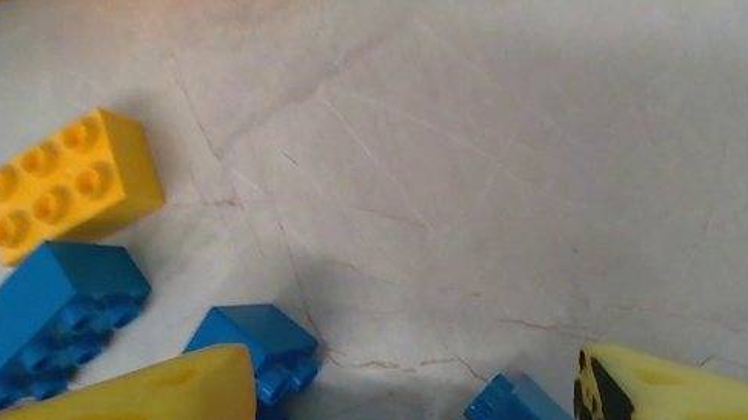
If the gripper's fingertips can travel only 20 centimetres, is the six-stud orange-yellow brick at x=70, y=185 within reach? yes
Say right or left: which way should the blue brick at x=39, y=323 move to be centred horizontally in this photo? right
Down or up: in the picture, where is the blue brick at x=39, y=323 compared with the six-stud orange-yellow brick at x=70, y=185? down
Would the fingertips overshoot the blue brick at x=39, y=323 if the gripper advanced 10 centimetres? yes
